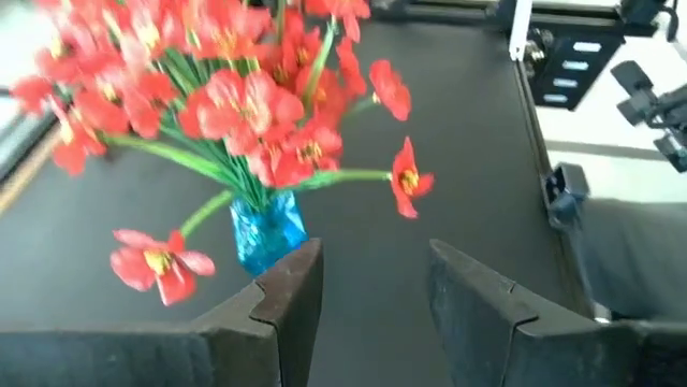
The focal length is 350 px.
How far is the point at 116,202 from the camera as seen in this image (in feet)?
1.510

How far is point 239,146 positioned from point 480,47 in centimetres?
66.4

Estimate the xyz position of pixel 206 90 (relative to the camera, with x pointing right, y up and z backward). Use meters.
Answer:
(-0.057, 0.043, -0.141)

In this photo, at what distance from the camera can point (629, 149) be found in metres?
1.609

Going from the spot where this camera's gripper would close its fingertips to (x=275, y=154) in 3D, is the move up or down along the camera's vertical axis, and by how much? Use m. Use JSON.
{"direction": "up", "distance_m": 0.037}

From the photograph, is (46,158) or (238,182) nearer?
(238,182)

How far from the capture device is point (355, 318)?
37.5 cm

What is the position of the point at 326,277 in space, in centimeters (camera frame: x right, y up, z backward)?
(-2.2, -9.3, -40.0)

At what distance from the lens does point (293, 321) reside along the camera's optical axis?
2.53 inches

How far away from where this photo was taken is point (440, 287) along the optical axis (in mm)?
89

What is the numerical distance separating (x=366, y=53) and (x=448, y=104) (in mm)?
193

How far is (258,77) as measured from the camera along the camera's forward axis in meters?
0.140

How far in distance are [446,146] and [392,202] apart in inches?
5.26

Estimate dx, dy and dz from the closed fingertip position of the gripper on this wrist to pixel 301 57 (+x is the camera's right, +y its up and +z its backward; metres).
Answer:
(-0.036, 0.098, -0.088)

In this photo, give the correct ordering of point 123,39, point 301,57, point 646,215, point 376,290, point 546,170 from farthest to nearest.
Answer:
1. point 646,215
2. point 546,170
3. point 376,290
4. point 301,57
5. point 123,39

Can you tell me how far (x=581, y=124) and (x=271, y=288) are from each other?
204.8 centimetres

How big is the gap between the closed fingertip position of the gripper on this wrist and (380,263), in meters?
0.309

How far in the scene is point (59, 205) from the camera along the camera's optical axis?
456 mm

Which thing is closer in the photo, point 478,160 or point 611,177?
point 478,160

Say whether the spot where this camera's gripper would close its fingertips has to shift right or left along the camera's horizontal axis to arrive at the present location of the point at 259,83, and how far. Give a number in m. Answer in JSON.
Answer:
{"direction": "left", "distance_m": 0.045}

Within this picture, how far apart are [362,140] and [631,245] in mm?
481

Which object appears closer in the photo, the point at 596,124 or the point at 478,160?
the point at 478,160

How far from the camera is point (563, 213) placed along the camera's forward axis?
42.7cm

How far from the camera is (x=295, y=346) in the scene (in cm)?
6.7

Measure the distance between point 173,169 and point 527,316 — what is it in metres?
0.516

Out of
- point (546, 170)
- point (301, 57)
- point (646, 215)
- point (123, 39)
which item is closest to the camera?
point (123, 39)

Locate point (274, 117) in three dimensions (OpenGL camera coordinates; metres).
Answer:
(-0.029, 0.032, -0.143)
